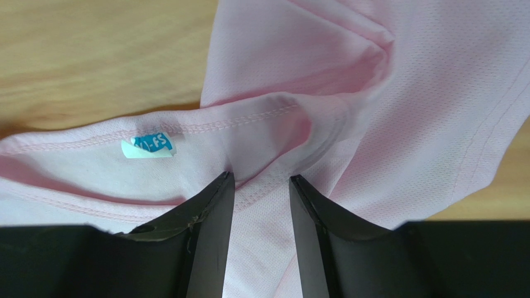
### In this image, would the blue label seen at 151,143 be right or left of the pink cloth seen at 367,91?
left

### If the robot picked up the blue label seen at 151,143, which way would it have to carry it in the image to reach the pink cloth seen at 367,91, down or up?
up

